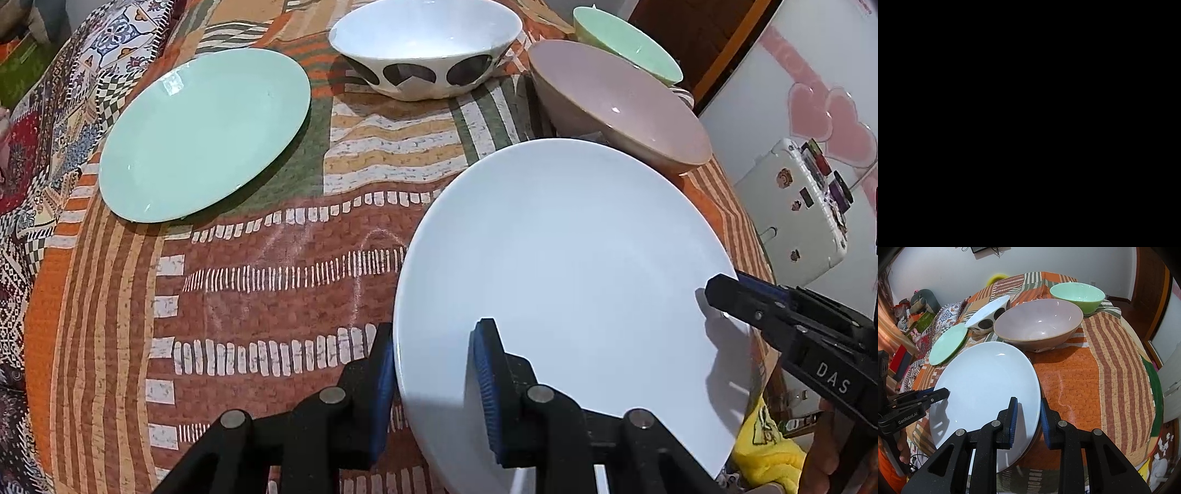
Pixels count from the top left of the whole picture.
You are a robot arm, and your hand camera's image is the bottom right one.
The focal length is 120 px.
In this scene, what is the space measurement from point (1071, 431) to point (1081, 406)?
77 millimetres

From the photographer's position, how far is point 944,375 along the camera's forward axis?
0.585 feet

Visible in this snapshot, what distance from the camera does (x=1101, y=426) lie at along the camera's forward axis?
115 millimetres

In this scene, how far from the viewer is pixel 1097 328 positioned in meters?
0.19

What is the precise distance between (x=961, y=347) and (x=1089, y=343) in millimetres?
318

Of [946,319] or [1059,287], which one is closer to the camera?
[1059,287]

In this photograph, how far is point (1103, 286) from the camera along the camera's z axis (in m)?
1.10

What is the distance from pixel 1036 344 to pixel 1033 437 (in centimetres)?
11.1

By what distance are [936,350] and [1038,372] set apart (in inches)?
15.64

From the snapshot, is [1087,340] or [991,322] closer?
[1087,340]

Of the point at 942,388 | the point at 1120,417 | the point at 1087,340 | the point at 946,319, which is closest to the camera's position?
the point at 1120,417

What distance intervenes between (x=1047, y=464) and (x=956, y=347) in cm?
33.6

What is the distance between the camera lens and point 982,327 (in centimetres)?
24.2

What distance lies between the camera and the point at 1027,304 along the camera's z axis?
0.23 meters

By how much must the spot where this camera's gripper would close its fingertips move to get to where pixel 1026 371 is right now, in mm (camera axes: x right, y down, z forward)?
(0, -38, 7)

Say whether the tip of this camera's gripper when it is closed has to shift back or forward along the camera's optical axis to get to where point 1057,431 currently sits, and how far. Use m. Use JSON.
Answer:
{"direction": "back", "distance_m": 0.056}

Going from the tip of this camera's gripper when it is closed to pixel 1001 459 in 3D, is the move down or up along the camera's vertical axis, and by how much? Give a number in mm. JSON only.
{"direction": "down", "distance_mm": 55}

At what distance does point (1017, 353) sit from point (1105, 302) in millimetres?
330

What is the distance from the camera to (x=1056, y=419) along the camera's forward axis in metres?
0.08

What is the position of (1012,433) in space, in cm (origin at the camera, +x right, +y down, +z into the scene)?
(-1.0, 4.3, 7.7)

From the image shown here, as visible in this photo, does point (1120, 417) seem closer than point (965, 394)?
Yes

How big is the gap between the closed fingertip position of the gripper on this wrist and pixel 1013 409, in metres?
0.04

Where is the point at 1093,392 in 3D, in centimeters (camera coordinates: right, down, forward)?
(9.0, 2.6, 13.8)

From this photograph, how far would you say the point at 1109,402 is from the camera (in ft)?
0.42

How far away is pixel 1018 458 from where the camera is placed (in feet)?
0.30

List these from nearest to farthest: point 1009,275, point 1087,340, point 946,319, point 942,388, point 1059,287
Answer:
point 942,388, point 1087,340, point 1059,287, point 946,319, point 1009,275

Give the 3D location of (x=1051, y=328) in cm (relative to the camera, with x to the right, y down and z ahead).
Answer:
(4.9, -8.8, 21.9)
